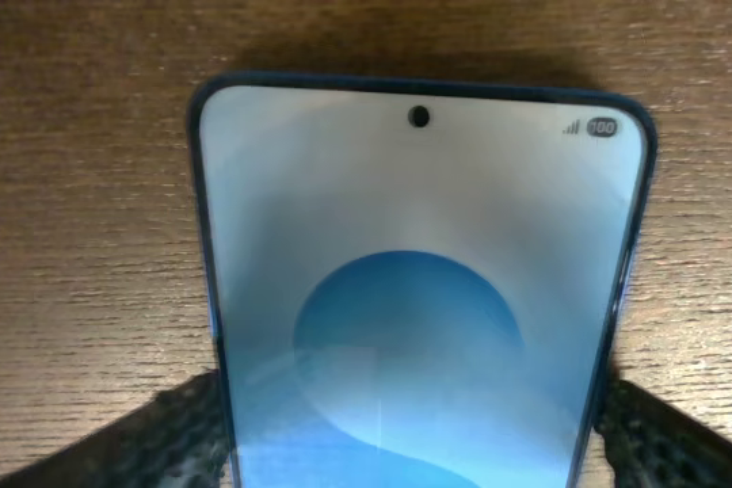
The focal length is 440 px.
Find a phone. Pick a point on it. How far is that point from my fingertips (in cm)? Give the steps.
Where the fingertips would meet: at (420, 400), depth ≈ 9.5 cm
Phone: at (419, 205), depth ≈ 7.2 cm
Ahead = object depth − fingertip depth = 7.2 − 9.5 = -2.3 cm
Right of the fingertips ≈ 0.0 cm
Down from the fingertips ≈ -4.0 cm
Total distance = √(ahead² + right² + down²) = √((-2.3)² + 0.0² + (-4.0)²) = 4.6 cm
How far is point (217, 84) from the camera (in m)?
0.07
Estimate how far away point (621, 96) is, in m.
0.07
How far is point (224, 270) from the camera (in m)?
0.08
